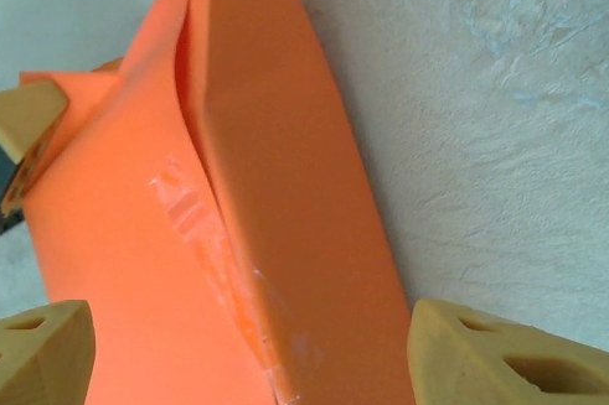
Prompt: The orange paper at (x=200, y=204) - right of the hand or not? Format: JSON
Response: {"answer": false}

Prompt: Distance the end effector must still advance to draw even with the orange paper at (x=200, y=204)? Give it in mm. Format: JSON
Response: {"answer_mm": 52}

